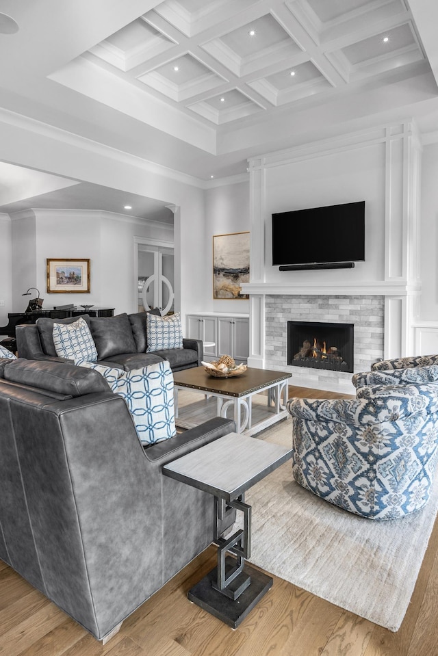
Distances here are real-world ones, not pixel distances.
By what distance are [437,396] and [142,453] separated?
1.47m

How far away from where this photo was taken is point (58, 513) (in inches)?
53.8

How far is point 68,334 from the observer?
4395 millimetres

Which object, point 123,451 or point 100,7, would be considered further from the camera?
point 100,7

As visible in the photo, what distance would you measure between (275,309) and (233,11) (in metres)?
3.40

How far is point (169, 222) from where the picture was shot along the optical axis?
8.81 meters

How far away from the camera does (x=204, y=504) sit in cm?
184

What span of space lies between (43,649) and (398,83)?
203 inches

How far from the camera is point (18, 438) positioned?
1.44 m

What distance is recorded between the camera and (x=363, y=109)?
4.51m

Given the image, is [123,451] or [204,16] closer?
[123,451]

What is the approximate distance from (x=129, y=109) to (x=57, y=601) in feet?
14.6

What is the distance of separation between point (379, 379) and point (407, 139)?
3.22 metres

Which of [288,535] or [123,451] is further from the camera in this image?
[288,535]

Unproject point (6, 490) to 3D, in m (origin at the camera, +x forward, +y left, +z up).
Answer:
(1.59, 0.82, -0.62)

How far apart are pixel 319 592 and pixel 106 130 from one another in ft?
16.2

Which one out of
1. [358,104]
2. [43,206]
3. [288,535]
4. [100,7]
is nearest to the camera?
[288,535]

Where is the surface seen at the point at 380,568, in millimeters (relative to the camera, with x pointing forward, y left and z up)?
(1855, -722, -1077)

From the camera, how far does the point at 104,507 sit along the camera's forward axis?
54.7 inches

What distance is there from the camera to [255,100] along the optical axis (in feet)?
15.6

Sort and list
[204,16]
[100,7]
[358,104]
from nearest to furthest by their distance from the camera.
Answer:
1. [100,7]
2. [204,16]
3. [358,104]

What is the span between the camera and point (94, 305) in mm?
7742

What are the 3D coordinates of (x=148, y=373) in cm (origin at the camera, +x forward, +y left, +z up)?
(174, 30, -19)
